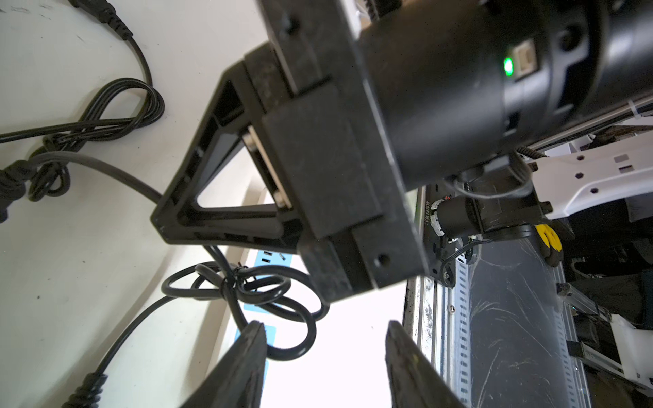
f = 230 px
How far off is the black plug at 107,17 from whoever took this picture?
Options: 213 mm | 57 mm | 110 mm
213 mm
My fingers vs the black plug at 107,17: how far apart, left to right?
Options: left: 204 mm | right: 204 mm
left: 204 mm
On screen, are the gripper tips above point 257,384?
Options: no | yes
yes
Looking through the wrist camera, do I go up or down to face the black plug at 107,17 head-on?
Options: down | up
up
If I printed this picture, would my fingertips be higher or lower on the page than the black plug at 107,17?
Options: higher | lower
lower
